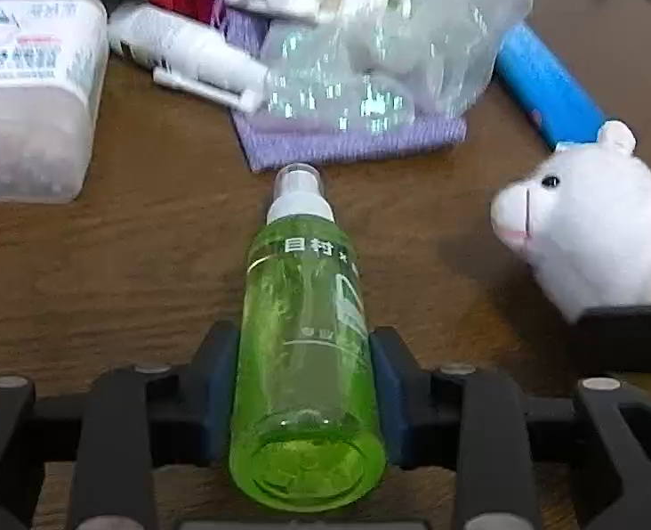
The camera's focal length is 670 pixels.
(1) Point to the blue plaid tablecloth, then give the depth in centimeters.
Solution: I can't find the blue plaid tablecloth in this picture.
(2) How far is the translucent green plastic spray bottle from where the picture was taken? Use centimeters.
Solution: Maybe 12.9cm.
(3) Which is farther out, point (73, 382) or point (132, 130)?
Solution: That's point (132, 130).
